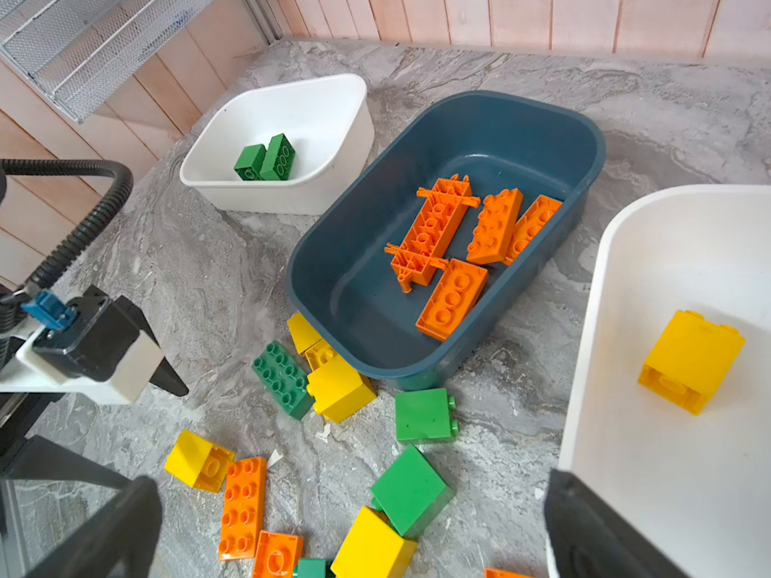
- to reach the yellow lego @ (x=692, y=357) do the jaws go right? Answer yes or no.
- yes
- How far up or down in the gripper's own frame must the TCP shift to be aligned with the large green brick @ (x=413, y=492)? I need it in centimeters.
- Shift 13.6 centimeters down.
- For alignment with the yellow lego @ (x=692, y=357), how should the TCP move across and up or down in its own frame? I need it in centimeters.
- Aligning the claw with the yellow lego @ (x=692, y=357) in gripper coordinates takes 19.1 centimeters right and 5.1 centimeters down.
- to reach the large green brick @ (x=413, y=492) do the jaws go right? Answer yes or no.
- yes
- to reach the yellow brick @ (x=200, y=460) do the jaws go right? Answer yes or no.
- no
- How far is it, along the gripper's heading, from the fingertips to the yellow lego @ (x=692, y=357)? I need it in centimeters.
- Around 11.0 centimeters forward.
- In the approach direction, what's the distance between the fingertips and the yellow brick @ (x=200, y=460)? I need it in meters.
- Around 0.156 meters to go.
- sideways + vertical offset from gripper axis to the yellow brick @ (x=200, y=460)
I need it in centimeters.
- Move the gripper 11.4 centimeters left and 18.1 centimeters down.
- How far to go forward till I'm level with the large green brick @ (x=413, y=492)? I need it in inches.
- Approx. 3.8 inches.
